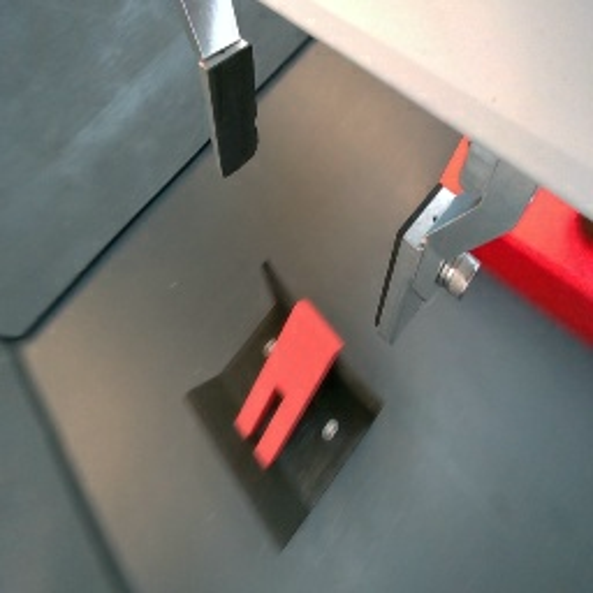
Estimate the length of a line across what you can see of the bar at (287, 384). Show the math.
True size ≈ 4.5 cm
Edges: (262, 370), (312, 399)
Size in the image = √((312 - 262)² + (399 - 370)²) = 58 px
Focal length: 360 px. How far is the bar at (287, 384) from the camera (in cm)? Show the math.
Depth = focal length · true size / size in the image = 360 · 4.5 / 58 = 27.9 cm
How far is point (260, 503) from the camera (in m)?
0.273
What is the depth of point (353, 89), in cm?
41.2
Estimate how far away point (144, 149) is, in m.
0.387
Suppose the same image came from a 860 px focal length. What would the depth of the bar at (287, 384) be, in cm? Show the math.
Depth = focal length · true size / size in the image = 860 · 4.5 / 58 = 66.7 cm
